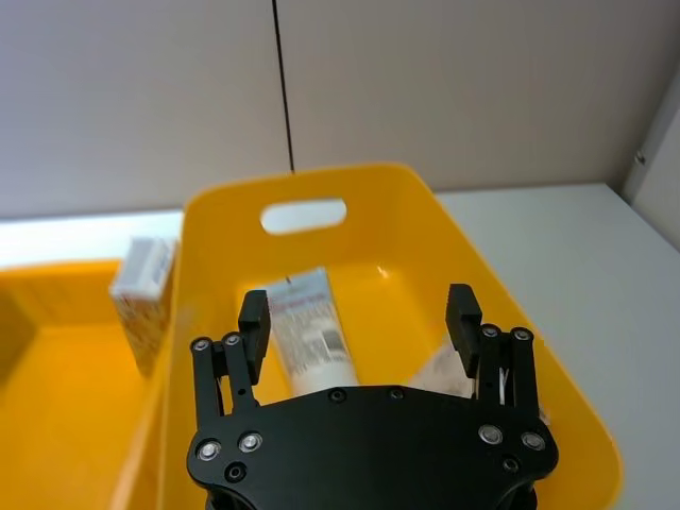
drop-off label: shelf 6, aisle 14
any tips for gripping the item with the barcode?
Grip gently, avoid squeezing it
How far into the scene is the tube located at (x=315, y=335), counting from the camera, in millimetres? Leave out the unit.
332
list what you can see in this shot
Two yellow-orange bins, a white tube with a barcode, a small carton, a pale item partly hidden by the gripper, and the black gripper itself.
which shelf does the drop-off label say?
The label says shelf 6.
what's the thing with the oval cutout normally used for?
Holding and carrying items
